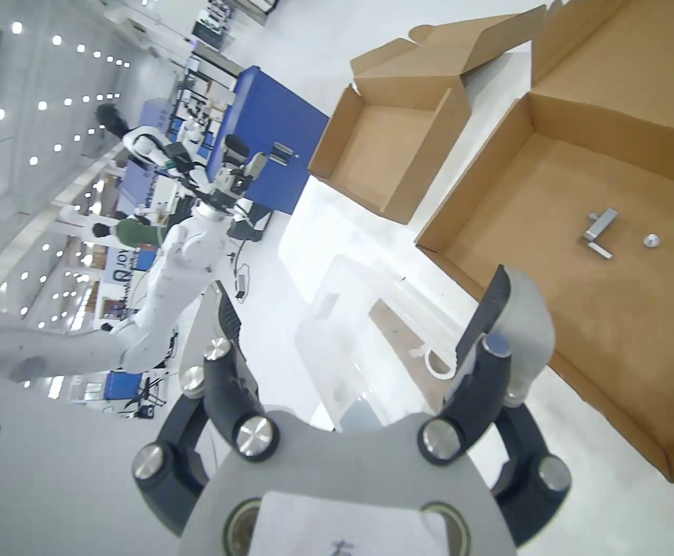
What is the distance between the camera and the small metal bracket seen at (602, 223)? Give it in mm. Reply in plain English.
The small metal bracket seen at (602, 223) appears at a camera distance of 242 millimetres.
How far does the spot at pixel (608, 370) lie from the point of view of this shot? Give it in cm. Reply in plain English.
From the viewpoint of this photo, the spot at pixel (608, 370) is 23.2 centimetres away.
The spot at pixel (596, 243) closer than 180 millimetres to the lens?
Nope
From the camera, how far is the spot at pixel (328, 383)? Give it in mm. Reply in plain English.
The spot at pixel (328, 383) sits 416 millimetres from the camera.
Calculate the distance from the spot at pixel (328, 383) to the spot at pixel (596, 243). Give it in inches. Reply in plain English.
As the crow flies, the spot at pixel (328, 383) to the spot at pixel (596, 243) is 15.7 inches.
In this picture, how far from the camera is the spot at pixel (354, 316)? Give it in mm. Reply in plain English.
The estimated depth of the spot at pixel (354, 316) from the camera is 495 millimetres.
